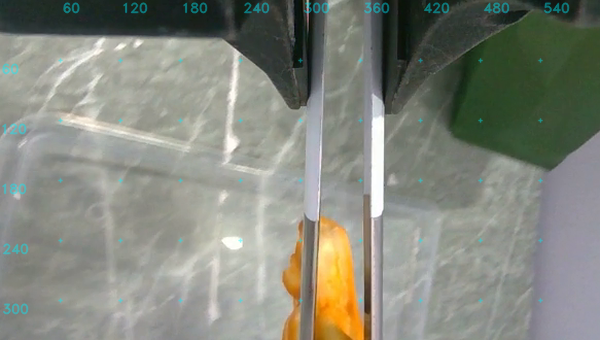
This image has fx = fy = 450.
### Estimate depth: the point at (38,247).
About 259 mm from the camera.

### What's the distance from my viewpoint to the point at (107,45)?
About 273 mm from the camera.

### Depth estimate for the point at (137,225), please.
Around 291 mm.

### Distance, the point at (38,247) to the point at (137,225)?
Around 55 mm, point to point.

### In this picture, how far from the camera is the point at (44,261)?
It's 262 mm away.

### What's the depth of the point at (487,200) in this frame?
It's roughly 538 mm from the lens.

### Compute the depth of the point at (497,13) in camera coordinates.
I'd estimate 68 mm.

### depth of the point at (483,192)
533 mm from the camera.

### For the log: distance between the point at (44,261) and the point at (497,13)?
I get 273 mm.

